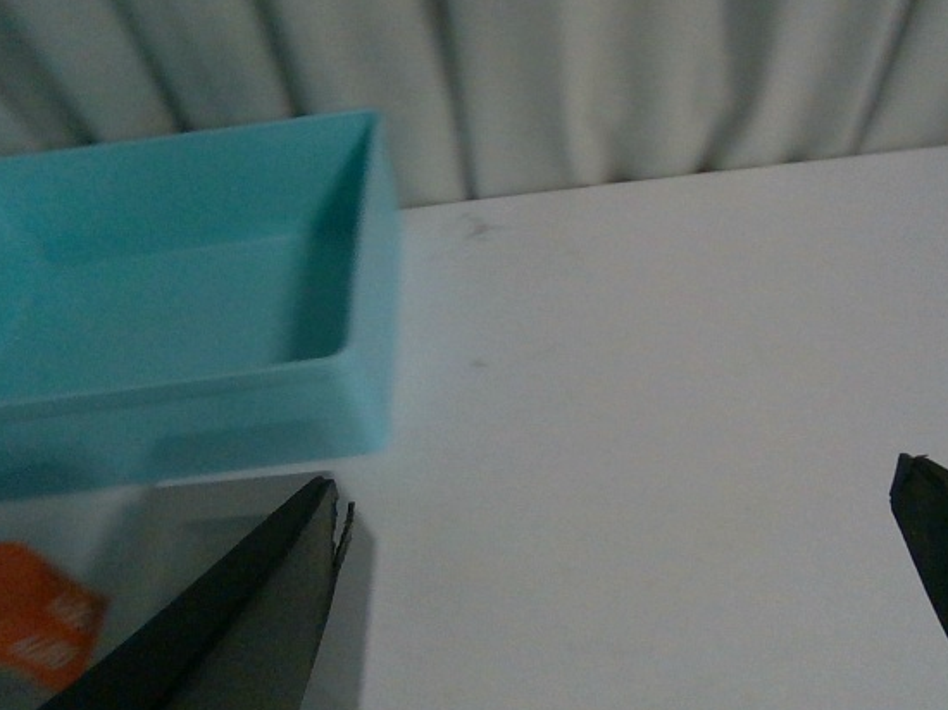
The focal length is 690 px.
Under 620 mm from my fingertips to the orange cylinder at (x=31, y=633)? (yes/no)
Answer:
Yes
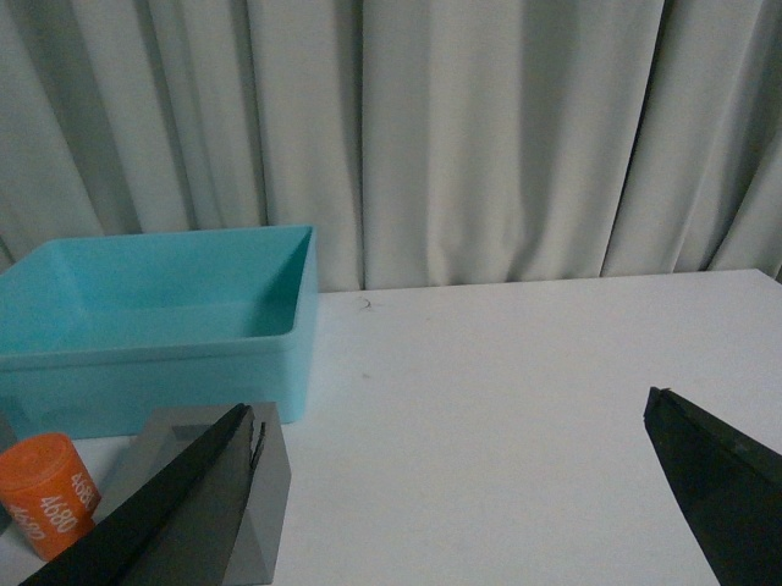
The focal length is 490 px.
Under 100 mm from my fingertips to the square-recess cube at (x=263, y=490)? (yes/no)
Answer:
No
